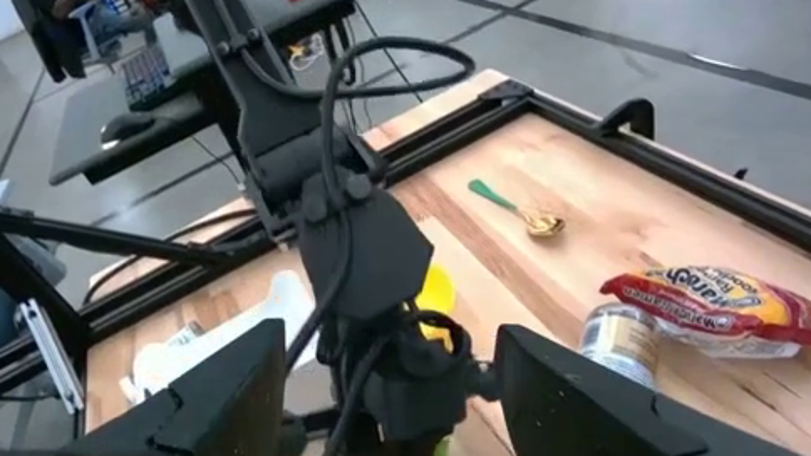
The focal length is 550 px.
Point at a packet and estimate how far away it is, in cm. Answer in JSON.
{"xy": [734, 316], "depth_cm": 38.4}
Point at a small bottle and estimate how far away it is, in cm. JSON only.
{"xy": [619, 342], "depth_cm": 42.1}
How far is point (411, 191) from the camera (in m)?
0.76
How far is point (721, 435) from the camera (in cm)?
6.3
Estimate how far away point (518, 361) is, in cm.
9.3
